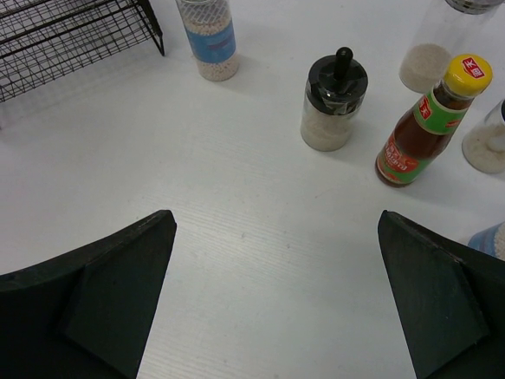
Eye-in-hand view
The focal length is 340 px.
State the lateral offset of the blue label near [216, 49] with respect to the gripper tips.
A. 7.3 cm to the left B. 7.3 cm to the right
A. 7.3 cm to the left
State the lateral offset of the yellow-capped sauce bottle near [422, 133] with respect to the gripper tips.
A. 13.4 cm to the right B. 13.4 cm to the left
A. 13.4 cm to the right
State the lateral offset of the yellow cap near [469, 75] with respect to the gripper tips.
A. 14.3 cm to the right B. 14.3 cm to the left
A. 14.3 cm to the right
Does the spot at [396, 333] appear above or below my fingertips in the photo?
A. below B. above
A. below
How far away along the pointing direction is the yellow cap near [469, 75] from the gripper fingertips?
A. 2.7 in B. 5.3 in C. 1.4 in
B. 5.3 in
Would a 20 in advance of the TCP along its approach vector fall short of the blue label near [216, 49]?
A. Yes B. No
B. No
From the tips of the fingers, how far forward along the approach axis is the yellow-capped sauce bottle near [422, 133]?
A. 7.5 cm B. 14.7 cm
B. 14.7 cm
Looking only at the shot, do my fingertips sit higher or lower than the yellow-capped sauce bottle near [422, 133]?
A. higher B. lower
B. lower
